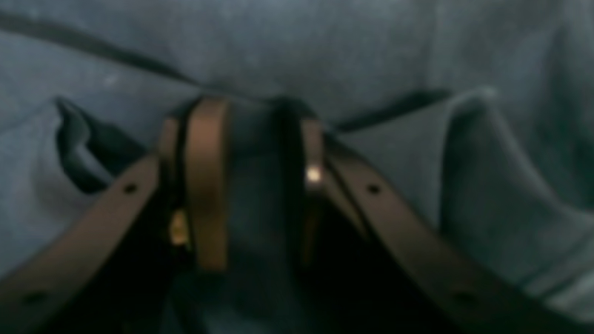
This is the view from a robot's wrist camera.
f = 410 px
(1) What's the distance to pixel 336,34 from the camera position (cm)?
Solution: 10.8 cm.
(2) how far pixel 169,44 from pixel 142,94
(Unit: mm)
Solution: 17 mm.
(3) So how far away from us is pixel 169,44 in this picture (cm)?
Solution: 11.1 cm.
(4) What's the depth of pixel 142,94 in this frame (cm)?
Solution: 11.4 cm.
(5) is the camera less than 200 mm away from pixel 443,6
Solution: Yes.
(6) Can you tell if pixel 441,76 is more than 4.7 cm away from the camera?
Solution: Yes.
